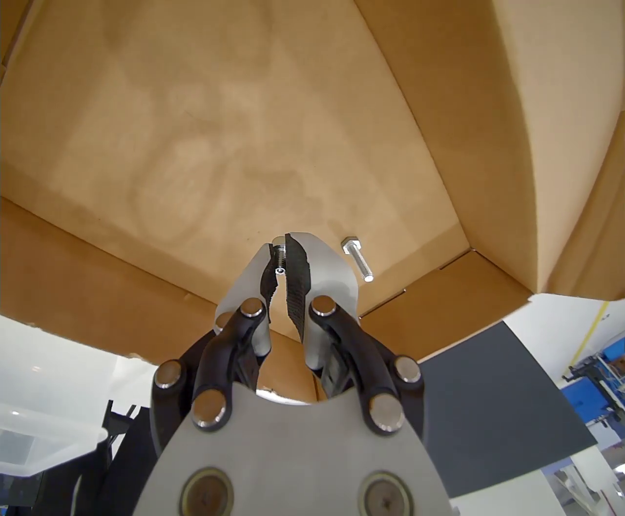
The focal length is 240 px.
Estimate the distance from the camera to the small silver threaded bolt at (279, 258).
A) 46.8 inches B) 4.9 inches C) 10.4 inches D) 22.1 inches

B) 4.9 inches

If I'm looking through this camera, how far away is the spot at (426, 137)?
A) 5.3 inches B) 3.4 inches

A) 5.3 inches

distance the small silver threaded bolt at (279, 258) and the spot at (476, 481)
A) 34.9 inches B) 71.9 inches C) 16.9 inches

A) 34.9 inches

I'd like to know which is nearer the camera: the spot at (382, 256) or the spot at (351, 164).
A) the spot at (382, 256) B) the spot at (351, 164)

B) the spot at (351, 164)

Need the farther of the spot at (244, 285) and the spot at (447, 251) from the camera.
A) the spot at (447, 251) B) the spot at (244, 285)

A) the spot at (447, 251)

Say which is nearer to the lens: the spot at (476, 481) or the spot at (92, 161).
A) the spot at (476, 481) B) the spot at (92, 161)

B) the spot at (92, 161)

